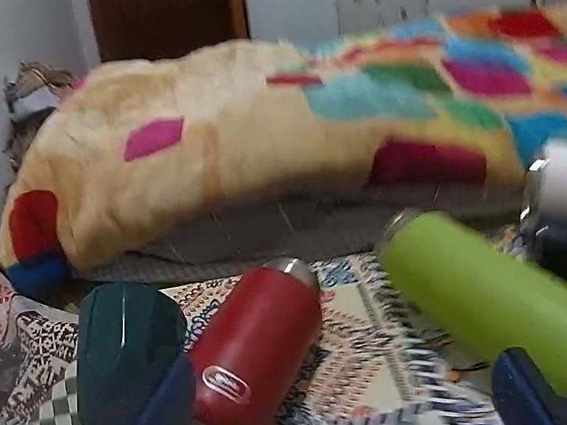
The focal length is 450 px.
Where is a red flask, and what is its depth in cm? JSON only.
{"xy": [252, 349], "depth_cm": 23.0}
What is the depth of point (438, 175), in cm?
57.4
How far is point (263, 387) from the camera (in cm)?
22.1
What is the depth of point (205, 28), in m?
2.404
